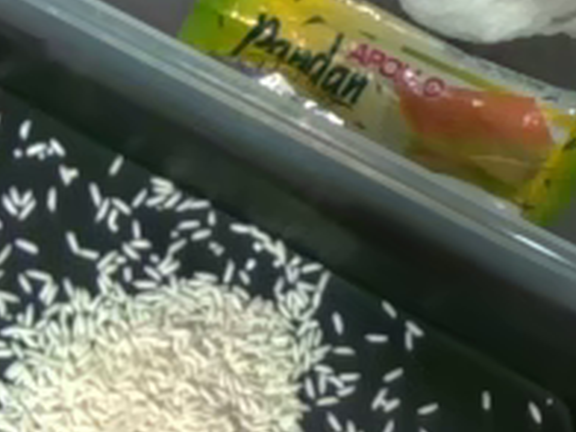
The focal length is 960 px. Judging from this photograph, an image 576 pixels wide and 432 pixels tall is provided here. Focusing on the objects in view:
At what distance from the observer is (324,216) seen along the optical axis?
12.08 inches

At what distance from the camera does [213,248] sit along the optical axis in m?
0.316

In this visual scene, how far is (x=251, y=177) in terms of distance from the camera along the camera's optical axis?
309 millimetres

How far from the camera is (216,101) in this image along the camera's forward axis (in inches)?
9.04

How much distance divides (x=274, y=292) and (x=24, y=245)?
0.075 m

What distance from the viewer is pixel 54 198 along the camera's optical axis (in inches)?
12.57

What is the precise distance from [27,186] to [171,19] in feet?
0.227

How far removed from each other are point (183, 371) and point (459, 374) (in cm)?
8.5

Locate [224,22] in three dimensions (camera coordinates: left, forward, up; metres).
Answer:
(0.018, 0.314, 0.061)

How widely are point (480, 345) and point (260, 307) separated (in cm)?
7.1

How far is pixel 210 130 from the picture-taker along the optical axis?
30.0 centimetres

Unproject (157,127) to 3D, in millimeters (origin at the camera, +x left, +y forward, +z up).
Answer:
(38, 312, 27)

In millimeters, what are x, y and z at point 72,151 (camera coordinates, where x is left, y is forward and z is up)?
(64, 321, 20)

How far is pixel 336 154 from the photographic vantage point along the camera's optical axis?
0.758 feet

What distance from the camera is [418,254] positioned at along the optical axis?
0.302 meters

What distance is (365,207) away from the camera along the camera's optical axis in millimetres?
293

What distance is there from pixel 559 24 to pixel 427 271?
0.093 meters
